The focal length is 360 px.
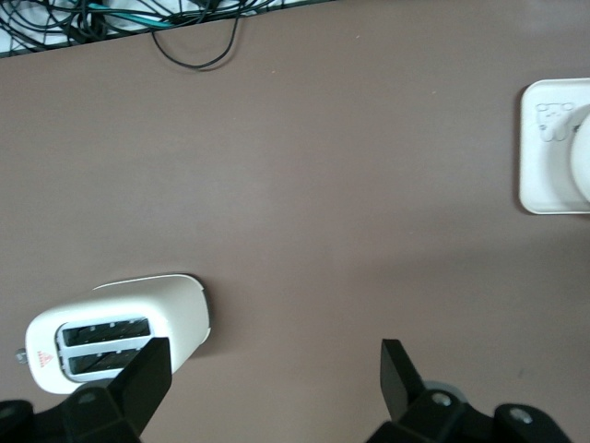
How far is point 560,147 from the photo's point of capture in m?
0.60

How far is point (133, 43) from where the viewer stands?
62.5cm

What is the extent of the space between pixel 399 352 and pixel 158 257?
0.59 metres

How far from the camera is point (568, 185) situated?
0.60 metres

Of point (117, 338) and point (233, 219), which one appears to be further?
point (233, 219)

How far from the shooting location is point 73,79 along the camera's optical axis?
0.64 metres

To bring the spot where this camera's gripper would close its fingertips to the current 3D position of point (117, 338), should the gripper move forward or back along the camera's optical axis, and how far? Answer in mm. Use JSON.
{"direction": "forward", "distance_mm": 356}

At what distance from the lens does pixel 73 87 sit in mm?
635

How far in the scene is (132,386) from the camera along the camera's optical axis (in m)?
0.12

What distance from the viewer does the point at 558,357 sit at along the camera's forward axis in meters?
0.62

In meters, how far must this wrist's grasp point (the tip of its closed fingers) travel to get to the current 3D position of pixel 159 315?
0.38

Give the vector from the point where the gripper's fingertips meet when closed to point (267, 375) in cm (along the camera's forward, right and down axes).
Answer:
(48.6, -4.5, 21.1)

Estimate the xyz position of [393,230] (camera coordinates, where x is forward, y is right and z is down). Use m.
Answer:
(0.622, 0.166, 0.008)

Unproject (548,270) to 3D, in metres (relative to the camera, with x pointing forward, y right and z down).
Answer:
(0.612, 0.434, 0.078)

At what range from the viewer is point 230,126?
24.61 inches

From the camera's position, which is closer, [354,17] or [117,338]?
[117,338]

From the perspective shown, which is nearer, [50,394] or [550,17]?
[550,17]

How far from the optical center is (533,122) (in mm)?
595

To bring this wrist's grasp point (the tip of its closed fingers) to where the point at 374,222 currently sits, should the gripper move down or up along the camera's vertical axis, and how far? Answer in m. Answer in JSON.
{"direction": "up", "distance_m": 0.067}

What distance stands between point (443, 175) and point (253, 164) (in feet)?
1.08

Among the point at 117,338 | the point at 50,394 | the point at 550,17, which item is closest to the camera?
the point at 117,338

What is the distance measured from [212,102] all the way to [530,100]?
0.54 metres

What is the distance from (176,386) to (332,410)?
0.29m

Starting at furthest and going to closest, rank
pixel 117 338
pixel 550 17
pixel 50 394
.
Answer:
pixel 50 394
pixel 550 17
pixel 117 338

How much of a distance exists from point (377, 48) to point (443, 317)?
47.9cm

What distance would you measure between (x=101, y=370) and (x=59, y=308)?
0.11m

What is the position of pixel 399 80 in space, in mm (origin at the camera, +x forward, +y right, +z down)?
(605, 173, -246)
